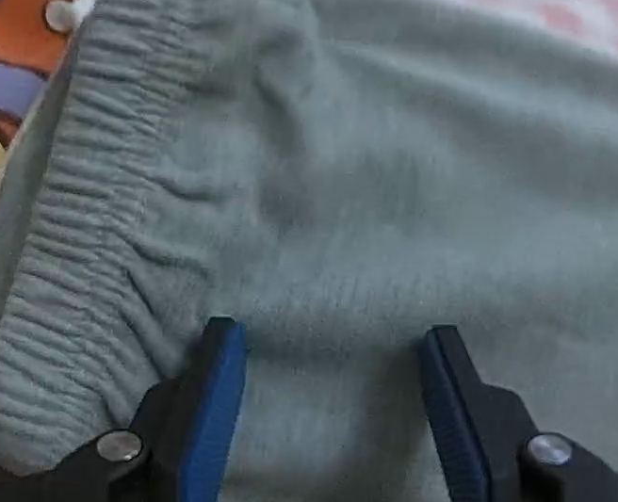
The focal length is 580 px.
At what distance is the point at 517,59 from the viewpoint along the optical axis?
0.509ft

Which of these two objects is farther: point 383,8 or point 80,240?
point 383,8

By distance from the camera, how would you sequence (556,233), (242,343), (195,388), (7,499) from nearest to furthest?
(7,499)
(195,388)
(242,343)
(556,233)

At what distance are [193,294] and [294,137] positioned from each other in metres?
0.04

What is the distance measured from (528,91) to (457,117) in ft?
0.09

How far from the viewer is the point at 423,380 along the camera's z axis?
0.12m

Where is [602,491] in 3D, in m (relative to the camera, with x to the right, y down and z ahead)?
(0.039, 0.034, 0.067)

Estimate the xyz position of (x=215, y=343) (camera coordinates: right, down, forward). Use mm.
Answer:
(-18, 18, 107)

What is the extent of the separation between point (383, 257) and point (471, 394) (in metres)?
0.04

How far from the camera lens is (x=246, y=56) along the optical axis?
0.13m

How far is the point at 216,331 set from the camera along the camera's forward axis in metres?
0.11

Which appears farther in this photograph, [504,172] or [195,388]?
[504,172]

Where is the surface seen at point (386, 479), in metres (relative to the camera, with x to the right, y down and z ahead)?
(0.016, 0.048, 0.114)

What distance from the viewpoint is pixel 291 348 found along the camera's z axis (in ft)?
0.40

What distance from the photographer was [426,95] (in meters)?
0.15

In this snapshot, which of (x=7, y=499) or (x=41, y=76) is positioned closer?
(x=7, y=499)

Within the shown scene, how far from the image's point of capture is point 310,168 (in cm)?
13.2

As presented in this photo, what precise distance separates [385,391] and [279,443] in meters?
0.03

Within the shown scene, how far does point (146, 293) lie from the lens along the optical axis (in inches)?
4.41

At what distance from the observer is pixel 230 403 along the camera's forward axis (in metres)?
0.10

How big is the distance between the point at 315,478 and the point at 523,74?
0.12 meters

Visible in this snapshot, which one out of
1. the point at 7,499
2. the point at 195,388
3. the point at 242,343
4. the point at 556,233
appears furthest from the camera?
the point at 556,233

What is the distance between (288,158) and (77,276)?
0.05 m
